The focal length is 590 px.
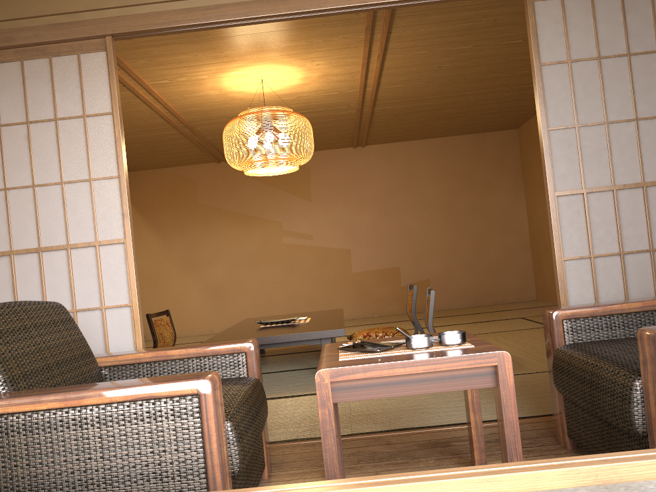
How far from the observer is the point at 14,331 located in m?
1.81

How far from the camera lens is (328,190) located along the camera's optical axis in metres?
8.63

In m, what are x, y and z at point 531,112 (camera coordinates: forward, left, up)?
(7.62, -2.61, 1.72)

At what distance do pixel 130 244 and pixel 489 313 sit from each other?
5.62 metres

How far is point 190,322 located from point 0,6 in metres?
6.25

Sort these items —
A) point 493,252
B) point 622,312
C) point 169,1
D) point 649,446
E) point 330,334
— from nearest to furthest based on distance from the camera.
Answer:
1. point 649,446
2. point 622,312
3. point 169,1
4. point 330,334
5. point 493,252

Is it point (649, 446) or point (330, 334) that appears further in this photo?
point (330, 334)

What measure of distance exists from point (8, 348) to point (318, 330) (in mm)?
2519

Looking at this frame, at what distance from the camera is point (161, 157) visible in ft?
26.2

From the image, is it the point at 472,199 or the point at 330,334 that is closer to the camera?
the point at 330,334

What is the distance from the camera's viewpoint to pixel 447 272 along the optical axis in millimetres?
8551

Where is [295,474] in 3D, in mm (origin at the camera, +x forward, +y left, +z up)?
(2245, 125, -877)

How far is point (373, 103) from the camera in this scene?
6333 mm

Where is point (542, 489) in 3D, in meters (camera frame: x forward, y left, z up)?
(0.97, -0.35, -0.40)

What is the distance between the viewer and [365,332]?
5.35m

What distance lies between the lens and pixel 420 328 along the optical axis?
5.25m

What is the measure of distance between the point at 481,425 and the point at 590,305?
0.64m

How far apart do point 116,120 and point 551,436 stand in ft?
7.65

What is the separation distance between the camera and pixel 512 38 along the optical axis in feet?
16.1

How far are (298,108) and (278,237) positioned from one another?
8.86 feet

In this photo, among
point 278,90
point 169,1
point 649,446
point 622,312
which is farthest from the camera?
point 278,90

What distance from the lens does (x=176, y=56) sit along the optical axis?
14.8 feet

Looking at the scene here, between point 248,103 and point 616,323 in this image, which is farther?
point 248,103
